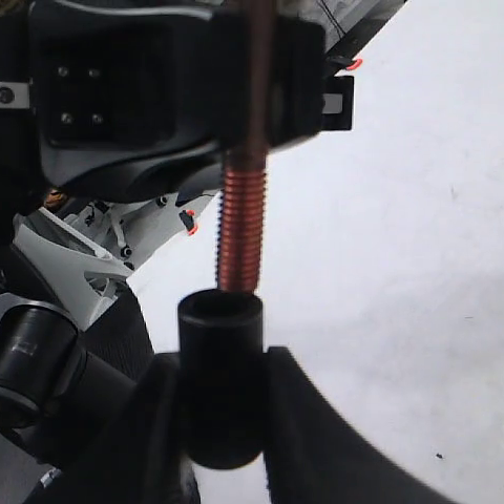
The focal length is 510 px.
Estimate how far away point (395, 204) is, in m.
0.47
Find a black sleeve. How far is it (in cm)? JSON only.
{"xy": [221, 378], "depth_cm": 10.1}
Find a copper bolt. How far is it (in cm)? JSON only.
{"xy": [240, 237], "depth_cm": 10.7}
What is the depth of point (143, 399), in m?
0.09
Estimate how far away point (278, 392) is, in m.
0.10
